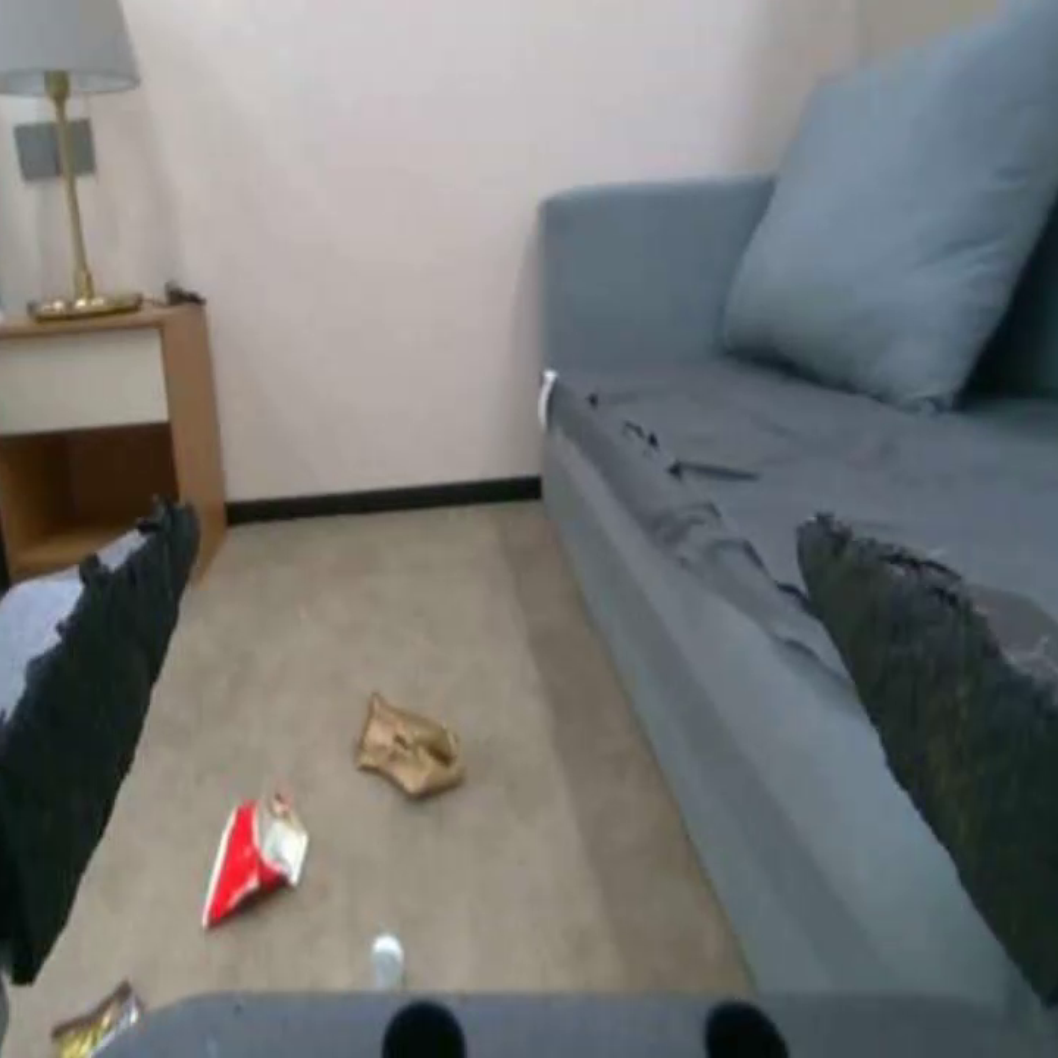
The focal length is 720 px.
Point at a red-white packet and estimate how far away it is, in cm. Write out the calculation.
Pixel: (263, 847)
Edge pixels: (217, 855), (298, 877)
Apparent size = sqrt((298 - 217)^2 + (877 - 855)^2) = 84 px
True size: about 10.2 cm
Distance = focal length * true size / apparent size = 720 * 10.2 / 84 = 87.4 cm
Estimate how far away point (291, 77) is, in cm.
165.8
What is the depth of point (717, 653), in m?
0.639
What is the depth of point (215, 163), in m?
1.693
